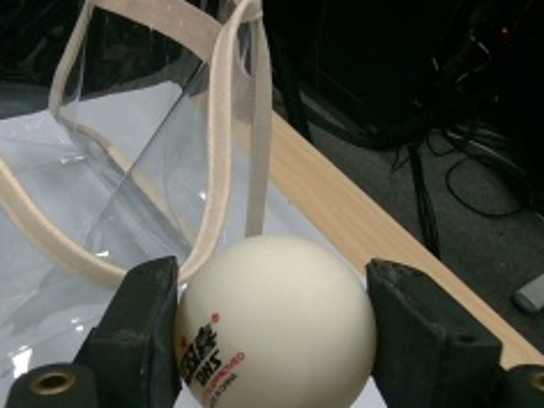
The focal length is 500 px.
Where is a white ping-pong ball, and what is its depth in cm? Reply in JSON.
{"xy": [275, 319], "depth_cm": 7.7}
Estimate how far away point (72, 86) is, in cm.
37.7
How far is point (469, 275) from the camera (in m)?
1.33
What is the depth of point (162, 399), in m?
0.08
